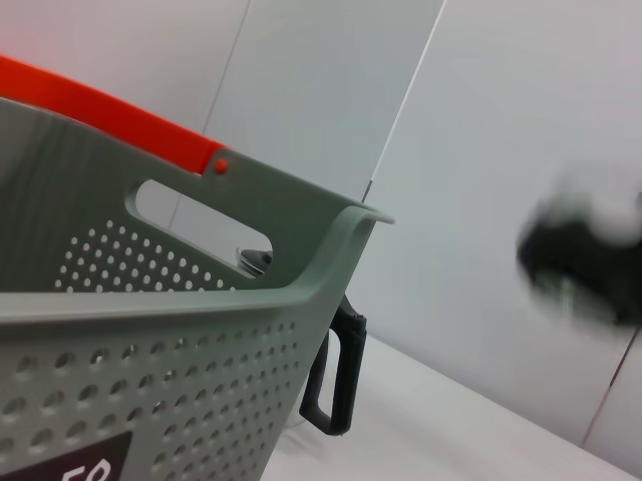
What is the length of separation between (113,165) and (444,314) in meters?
0.57

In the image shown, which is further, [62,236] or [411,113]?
[411,113]

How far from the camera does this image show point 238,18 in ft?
1.77

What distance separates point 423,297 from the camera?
2.823ft

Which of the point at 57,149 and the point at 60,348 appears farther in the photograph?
the point at 57,149

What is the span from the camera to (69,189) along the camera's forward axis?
39.2 cm

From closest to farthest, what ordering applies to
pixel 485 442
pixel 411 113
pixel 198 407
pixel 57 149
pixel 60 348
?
pixel 60 348 < pixel 198 407 < pixel 57 149 < pixel 485 442 < pixel 411 113

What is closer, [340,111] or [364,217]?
[364,217]

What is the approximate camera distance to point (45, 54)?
40.1cm

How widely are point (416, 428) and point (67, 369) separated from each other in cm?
50.4

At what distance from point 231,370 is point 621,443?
0.70m

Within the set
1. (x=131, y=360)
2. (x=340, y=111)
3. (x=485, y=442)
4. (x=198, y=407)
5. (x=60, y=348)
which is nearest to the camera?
(x=60, y=348)

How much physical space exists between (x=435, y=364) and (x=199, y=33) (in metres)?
0.55

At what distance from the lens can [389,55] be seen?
0.80m

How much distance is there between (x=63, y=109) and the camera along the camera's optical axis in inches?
15.19

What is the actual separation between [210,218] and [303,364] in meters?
0.36

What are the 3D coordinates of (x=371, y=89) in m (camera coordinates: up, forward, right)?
(0.202, 0.794, 0.074)

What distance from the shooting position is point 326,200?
0.32 meters

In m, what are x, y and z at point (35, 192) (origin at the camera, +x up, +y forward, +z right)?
(0.033, 0.390, -0.176)

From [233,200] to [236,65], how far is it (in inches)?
9.92

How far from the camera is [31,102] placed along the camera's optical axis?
0.38 metres

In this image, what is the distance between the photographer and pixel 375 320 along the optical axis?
890 millimetres

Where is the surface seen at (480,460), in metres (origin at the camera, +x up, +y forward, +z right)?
(-0.205, 0.584, 0.158)
